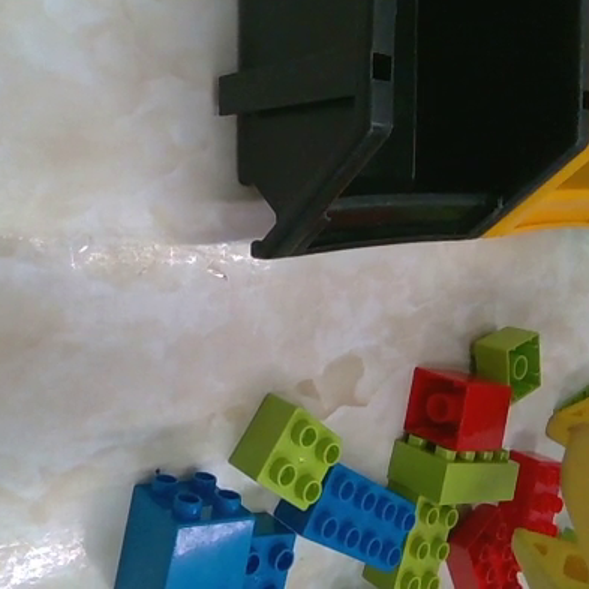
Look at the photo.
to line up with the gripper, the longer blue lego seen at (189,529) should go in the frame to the right.
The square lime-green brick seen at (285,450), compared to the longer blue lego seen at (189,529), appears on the right side in the image.
